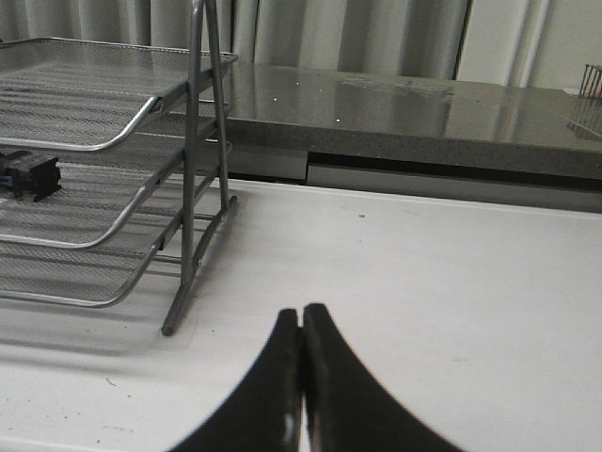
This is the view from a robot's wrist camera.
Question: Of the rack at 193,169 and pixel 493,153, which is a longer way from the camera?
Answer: pixel 493,153

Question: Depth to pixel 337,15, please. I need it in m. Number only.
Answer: 1.153

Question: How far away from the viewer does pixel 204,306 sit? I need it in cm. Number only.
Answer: 42.6

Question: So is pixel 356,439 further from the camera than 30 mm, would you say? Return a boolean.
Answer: True

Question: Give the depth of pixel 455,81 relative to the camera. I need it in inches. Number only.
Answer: 45.8

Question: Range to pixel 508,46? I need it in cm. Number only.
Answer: 112.6

